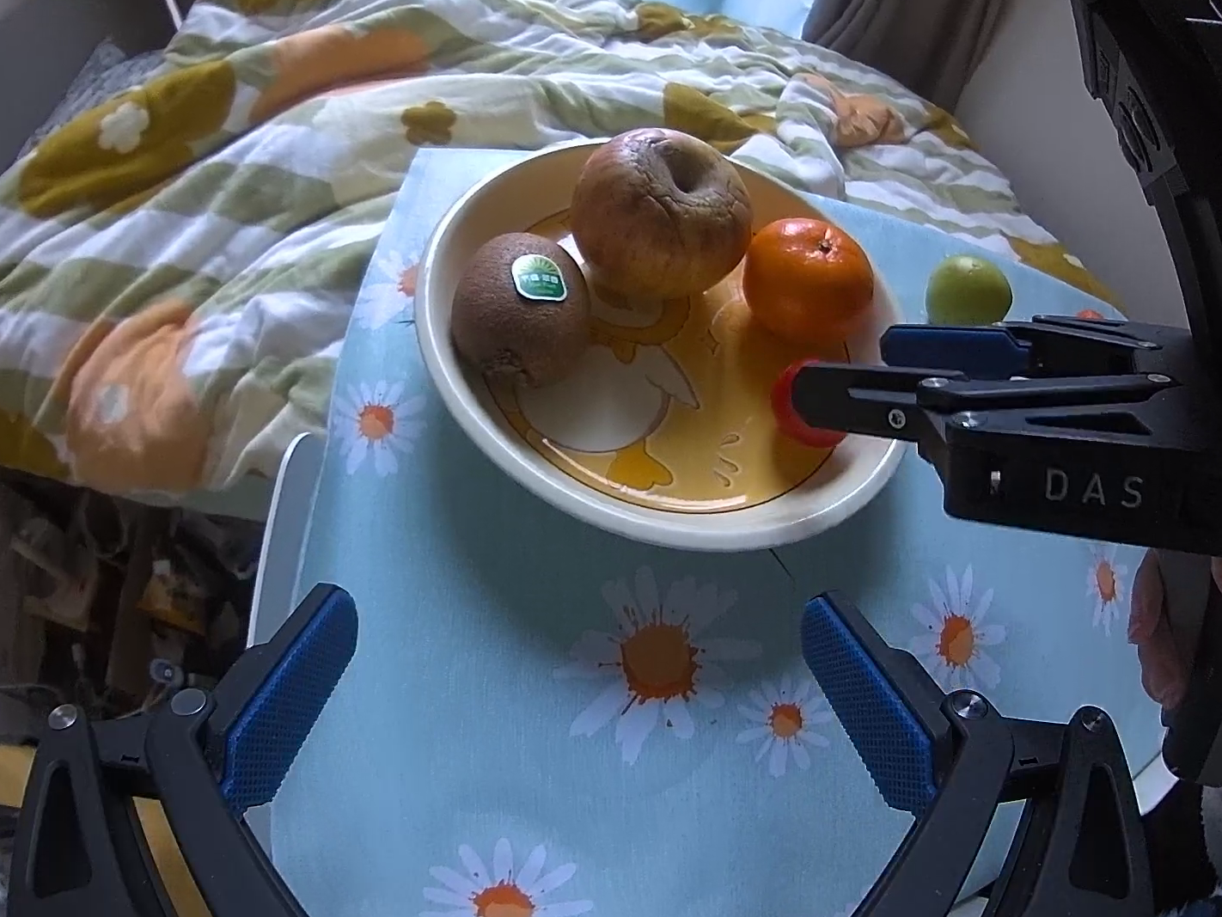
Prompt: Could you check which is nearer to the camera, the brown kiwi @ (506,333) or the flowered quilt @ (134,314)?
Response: the brown kiwi

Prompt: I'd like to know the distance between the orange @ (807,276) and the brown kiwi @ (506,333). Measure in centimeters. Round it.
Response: 11 centimeters

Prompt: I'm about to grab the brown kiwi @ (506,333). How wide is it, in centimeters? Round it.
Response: 5 centimeters

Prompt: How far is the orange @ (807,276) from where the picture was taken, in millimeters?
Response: 182 millimeters

